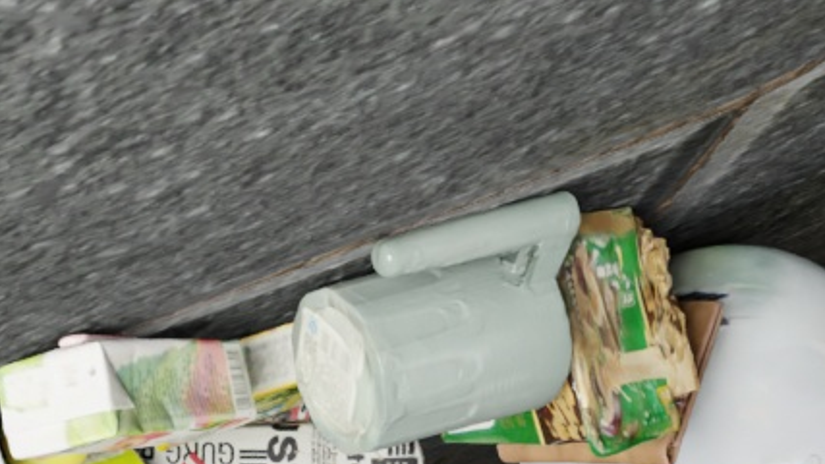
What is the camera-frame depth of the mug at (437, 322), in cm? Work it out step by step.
Edges: (294, 369), (563, 298)
Actual size parallel to the image plane ≈ 12.6 cm
Size in the image = √((563 - 294)² + (369 - 298)²) = 278 px
Focal length ≈ 1770 px
Depth = focal length × actual size / size in the image = 1770 × 12.6 / 278 = 80.2 cm
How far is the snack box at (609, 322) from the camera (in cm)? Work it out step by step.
Edges: (606, 209), (606, 463)
Actual size parallel to the image plane ≈ 13.1 cm
Size in the image = 463 - 209 = 254 px
Depth = focal length × actual size / size in the image = 1770 × 13.1 / 254 = 91.3 cm
